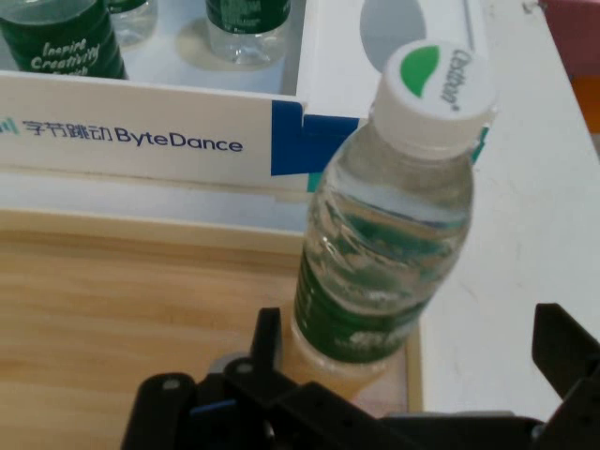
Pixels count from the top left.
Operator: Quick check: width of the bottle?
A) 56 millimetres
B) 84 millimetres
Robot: A
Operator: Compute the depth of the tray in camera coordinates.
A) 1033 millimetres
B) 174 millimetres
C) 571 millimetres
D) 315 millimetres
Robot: D
